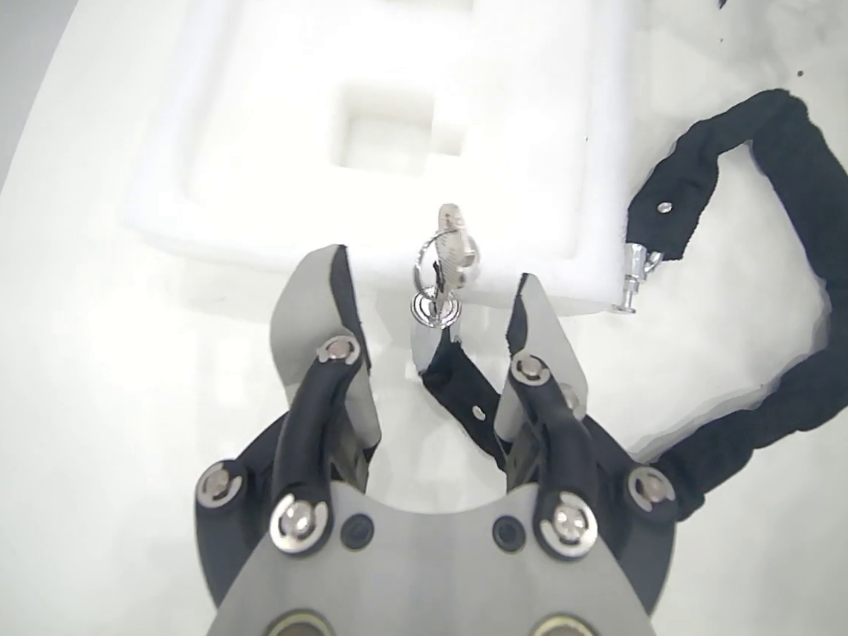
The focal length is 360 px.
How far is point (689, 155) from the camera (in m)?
0.182
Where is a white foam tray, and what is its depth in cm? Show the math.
Pixel: (335, 96)
Edges: (172, 68), (626, 98)
Apparent size = √((626 − 172)² + (98 − 68)²) = 455 px
Physical size ≈ 20.2 cm
Distance = focal length × physical size / apparent size = 360 × 20.2 / 455 = 16.0 cm
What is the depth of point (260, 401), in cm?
16.3
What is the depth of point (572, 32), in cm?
16.8
